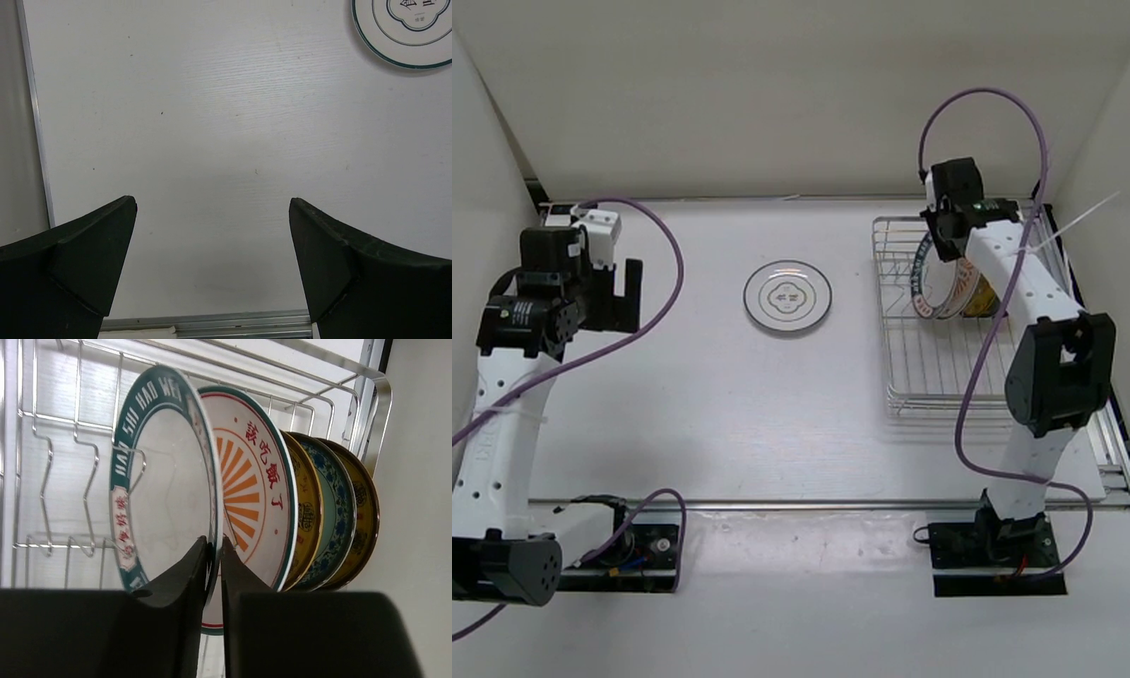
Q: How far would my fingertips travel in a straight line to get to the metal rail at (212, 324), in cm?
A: 34.8
